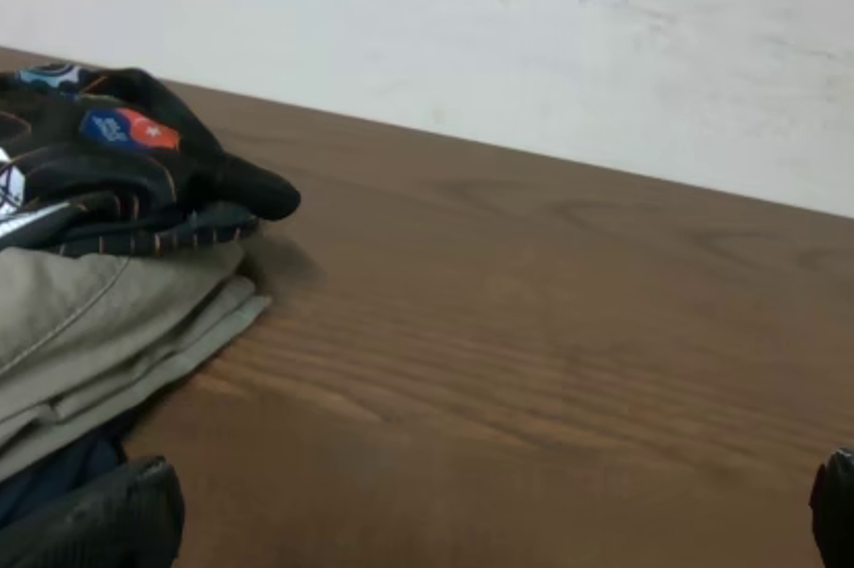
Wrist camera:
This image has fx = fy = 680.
> Which way must the camera pan, right or left, for the khaki garment @ (61,338) to arrive at the middle of the frame?
[A] right
[B] left
B
> Measuring x from the photo's centre, increasing to the left, is the khaki garment @ (61,338)'s horizontal error negative or positive?
[A] positive
[B] negative
A
